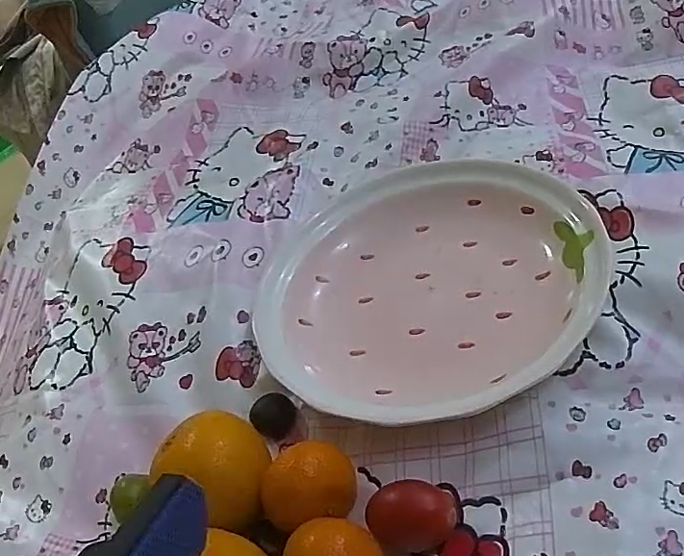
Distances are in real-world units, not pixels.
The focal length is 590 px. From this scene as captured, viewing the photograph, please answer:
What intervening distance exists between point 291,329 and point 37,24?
487mm

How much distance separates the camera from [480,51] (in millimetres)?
488

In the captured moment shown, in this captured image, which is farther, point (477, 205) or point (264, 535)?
point (477, 205)

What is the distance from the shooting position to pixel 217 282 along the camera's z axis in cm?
38.2

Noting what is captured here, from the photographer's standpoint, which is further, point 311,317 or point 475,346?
point 311,317

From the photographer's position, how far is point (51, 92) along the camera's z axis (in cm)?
82.7

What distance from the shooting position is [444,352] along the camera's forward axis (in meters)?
0.306

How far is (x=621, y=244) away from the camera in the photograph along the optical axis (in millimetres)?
311

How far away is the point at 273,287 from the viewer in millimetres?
354

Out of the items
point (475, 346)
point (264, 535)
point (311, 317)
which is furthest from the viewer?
point (311, 317)

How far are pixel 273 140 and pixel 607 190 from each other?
0.901 ft

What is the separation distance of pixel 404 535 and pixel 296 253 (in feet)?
0.649

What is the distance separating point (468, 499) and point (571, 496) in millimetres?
45

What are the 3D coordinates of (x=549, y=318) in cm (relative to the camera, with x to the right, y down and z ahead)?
(10.6, 2.1, 29.1)

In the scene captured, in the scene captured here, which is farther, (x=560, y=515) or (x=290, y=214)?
(x=290, y=214)

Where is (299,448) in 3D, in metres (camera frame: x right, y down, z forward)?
(-0.020, 0.075, 0.255)

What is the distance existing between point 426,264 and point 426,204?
0.048m

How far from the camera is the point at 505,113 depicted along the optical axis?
0.440 meters

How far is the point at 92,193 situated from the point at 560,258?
0.402m

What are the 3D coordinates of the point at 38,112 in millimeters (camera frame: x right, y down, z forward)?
(-489, -262, 829)

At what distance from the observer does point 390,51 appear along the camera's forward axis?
0.541 metres

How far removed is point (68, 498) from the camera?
0.297m

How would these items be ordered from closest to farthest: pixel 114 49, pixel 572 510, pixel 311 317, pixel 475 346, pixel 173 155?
pixel 572 510
pixel 475 346
pixel 311 317
pixel 173 155
pixel 114 49
